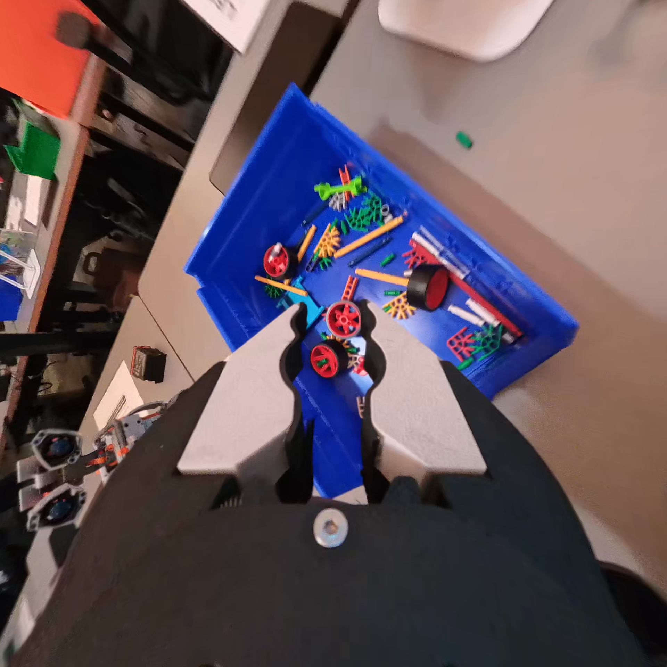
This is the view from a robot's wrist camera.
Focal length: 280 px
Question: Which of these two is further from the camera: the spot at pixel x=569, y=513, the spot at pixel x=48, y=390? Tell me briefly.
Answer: The spot at pixel x=48, y=390 is more distant.

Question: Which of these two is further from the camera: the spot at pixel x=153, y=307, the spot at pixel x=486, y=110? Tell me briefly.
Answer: The spot at pixel x=153, y=307 is more distant.

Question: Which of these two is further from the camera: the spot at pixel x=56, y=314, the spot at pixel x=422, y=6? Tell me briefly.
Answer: The spot at pixel x=56, y=314 is more distant.

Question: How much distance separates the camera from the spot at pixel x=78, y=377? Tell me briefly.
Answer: Estimated at 97.4 inches.

